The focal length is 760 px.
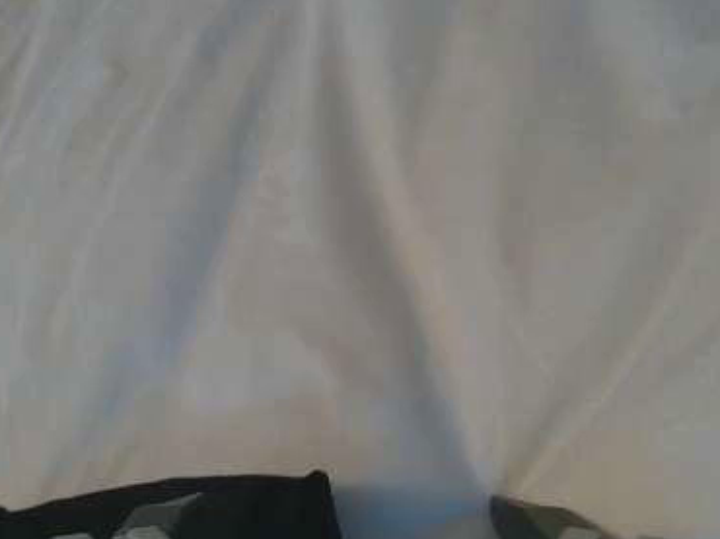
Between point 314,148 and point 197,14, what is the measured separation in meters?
0.215

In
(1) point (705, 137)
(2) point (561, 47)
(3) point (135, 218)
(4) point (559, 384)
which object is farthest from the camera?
(3) point (135, 218)

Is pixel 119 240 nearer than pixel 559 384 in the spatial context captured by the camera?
No

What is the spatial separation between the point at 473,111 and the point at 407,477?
141 millimetres

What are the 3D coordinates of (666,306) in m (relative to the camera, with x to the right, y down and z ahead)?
(0.073, 0.009, 0.186)

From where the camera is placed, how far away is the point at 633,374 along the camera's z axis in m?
0.180

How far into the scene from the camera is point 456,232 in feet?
0.839

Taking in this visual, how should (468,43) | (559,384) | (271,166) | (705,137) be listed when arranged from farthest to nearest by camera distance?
(271,166) → (468,43) → (705,137) → (559,384)

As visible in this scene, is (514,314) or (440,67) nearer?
(514,314)

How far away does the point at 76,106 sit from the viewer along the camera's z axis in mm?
532

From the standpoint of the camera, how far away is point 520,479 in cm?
18.5

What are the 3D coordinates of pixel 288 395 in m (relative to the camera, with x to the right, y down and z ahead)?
(-0.024, 0.043, 0.256)

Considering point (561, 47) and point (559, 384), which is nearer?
point (559, 384)

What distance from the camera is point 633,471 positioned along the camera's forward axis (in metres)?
0.166

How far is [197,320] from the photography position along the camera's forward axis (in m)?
0.310

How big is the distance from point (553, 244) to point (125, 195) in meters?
0.248

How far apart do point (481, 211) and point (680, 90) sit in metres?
0.067

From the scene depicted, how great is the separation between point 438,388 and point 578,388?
1.73 inches

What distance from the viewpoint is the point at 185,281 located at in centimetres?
33.0

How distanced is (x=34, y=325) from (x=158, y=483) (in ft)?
0.493

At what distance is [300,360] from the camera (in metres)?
0.263

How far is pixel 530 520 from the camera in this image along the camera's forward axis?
16.5 centimetres

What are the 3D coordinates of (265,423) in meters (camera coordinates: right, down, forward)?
(-0.032, 0.052, 0.254)
